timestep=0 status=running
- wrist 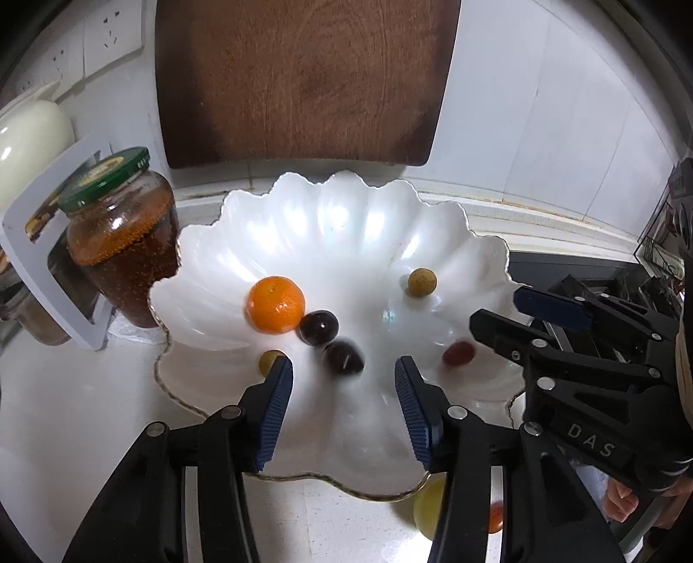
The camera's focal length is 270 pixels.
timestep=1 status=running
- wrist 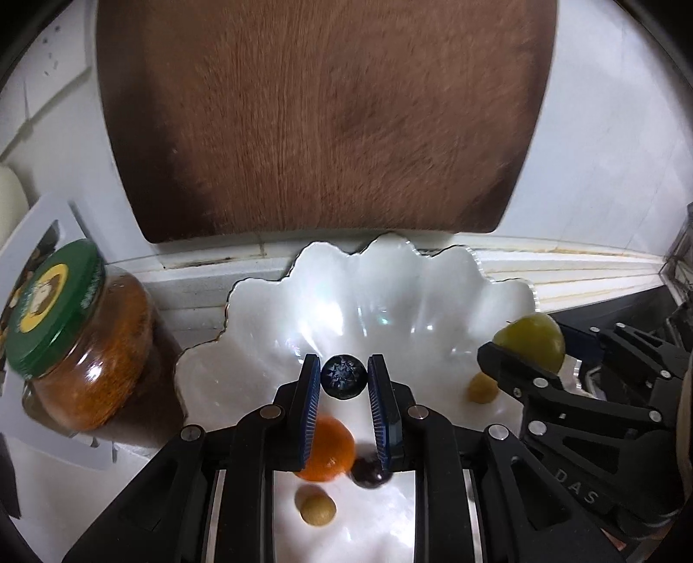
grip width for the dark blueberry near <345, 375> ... 2.2 centimeters
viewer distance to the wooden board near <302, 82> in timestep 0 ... 17.0 centimeters
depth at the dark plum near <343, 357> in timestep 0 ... 17.1 centimeters
